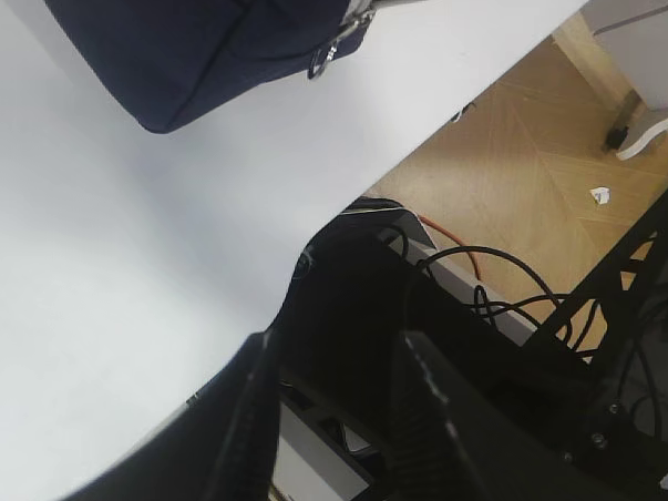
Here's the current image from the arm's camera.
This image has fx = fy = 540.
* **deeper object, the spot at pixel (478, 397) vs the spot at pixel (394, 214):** the spot at pixel (394, 214)
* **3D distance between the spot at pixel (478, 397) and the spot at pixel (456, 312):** 67cm
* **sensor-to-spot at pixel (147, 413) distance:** 30cm
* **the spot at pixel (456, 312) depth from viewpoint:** 75cm
